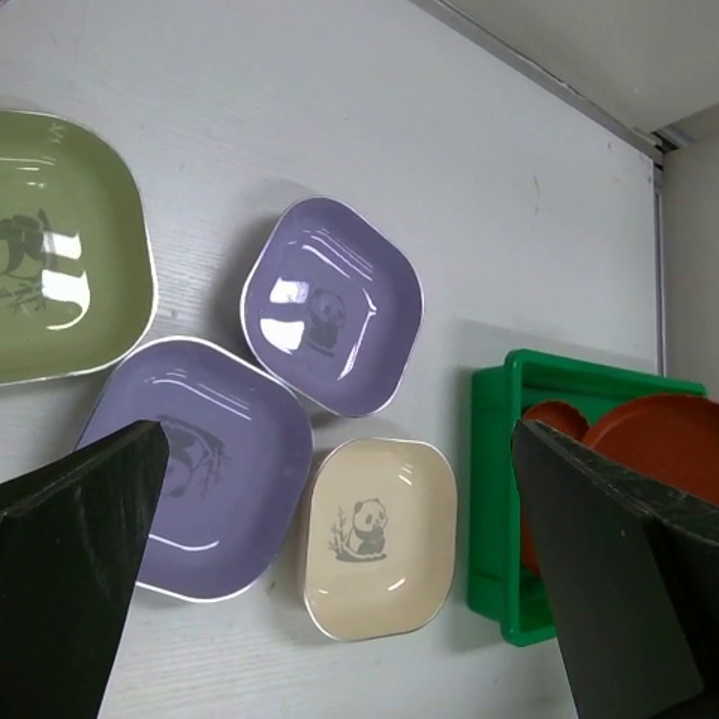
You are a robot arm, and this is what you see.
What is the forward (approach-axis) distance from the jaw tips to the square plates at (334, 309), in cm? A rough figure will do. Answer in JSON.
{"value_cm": 24}
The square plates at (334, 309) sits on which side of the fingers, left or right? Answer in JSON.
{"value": "left"}
